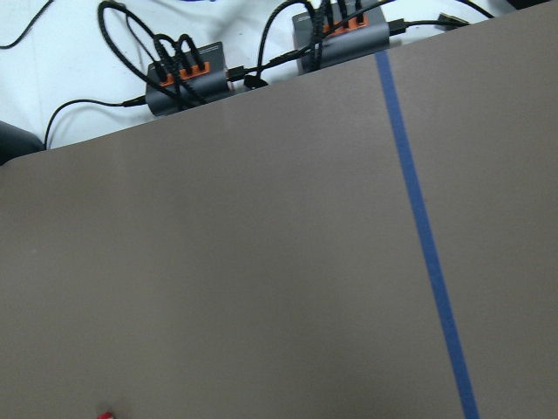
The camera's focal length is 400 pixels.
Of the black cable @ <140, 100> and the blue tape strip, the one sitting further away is the black cable.
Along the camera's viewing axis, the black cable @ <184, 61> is 418 mm out.
